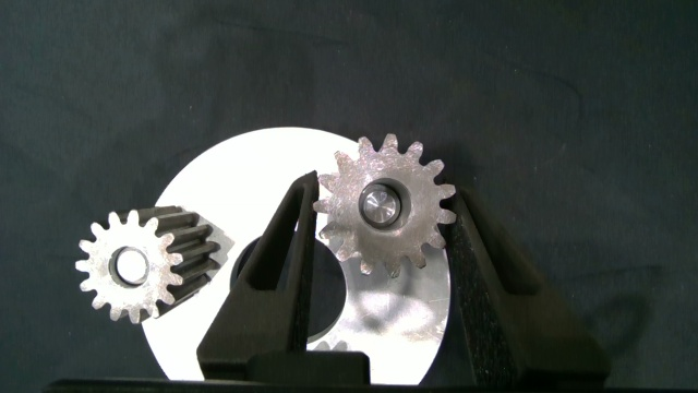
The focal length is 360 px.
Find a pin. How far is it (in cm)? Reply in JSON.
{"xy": [380, 204], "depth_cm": 11.2}
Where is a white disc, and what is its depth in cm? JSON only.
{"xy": [251, 164], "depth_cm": 14.9}
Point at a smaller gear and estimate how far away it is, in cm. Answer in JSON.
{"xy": [129, 265], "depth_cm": 12.8}
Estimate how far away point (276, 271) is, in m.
0.09
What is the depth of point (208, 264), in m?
0.15
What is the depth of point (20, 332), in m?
0.17
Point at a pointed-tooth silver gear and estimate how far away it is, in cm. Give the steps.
Position in the image: (384, 236)
Opposite edges: (337, 165), (433, 247)
Size in pixels = √((433 - 337)² + (247 - 165)²) = 126 px
Real size ≈ 3.7 cm
Depth = focal length × real size / size in pixels = 360 × 3.7 / 126 = 10.6 cm
